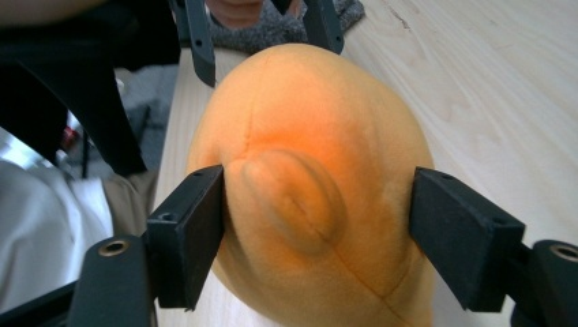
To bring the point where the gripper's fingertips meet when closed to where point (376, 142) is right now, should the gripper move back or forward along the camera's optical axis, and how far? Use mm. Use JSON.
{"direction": "back", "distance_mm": 21}

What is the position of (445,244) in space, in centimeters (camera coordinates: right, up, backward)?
(4.1, -2.2, -7.8)

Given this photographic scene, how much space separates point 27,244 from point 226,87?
0.792ft

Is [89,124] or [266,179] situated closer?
[266,179]

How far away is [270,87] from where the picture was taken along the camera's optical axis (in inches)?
3.68

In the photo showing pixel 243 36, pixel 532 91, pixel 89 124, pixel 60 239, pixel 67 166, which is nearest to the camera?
pixel 532 91

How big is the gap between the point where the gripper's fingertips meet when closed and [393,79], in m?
0.202

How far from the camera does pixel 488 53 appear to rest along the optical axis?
0.276 m

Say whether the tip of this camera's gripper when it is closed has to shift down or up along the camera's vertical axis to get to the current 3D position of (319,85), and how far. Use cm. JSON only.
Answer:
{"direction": "up", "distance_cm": 3.1}

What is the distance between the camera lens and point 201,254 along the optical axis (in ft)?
0.247

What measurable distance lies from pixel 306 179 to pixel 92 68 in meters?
0.398

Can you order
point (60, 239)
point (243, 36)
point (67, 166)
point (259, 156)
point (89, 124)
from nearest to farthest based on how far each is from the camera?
point (259, 156), point (60, 239), point (243, 36), point (89, 124), point (67, 166)

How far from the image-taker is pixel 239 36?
0.329 m

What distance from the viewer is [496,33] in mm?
294

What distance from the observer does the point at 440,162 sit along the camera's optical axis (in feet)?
0.685

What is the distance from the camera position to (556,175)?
0.189m

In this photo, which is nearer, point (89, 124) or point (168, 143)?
point (168, 143)

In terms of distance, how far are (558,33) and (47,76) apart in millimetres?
564

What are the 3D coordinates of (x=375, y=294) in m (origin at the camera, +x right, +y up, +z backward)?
(0.026, -0.039, -0.088)

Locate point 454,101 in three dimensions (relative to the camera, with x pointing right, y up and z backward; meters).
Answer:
(0.138, 0.051, -0.245)

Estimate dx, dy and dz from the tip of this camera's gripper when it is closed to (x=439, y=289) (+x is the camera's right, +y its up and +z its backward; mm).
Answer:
(71, -61, -44)

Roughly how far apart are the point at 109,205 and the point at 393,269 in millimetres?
323

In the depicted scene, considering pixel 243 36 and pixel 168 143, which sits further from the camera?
pixel 243 36

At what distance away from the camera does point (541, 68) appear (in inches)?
9.94

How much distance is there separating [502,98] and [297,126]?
0.756 feet

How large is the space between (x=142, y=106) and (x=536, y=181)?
153.1 cm

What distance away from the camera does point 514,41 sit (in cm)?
28.2
